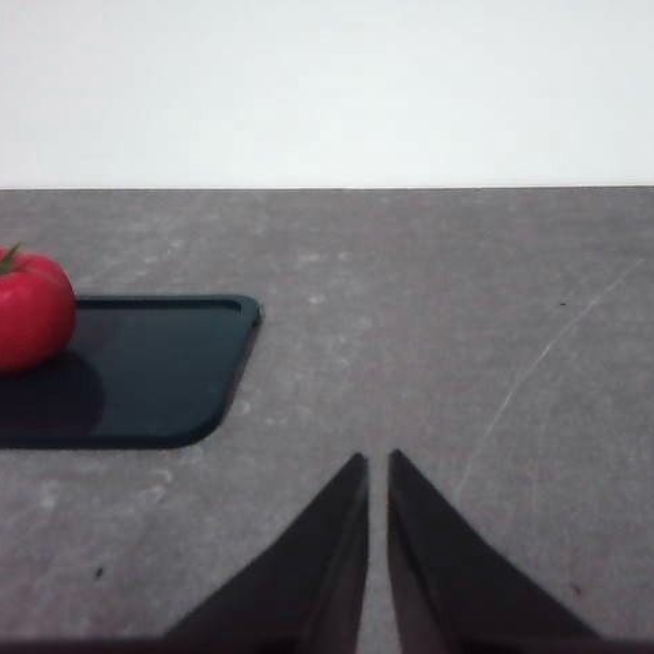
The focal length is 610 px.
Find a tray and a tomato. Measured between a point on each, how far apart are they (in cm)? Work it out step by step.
Tray: pixel (147, 374), depth ≈ 38.0 cm
Tomato: pixel (2, 305), depth ≈ 34.6 cm
Gap across the image ≈ 8.0 cm
Depth gap = 38.0 - 34.6 = 3.4 cm
Straight-line distance = √(gap across the image² + depth gap²) = √(8.0² + 3.4²) = 8.7 cm
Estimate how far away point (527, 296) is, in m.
0.475
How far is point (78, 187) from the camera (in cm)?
71.0
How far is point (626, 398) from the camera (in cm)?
36.1
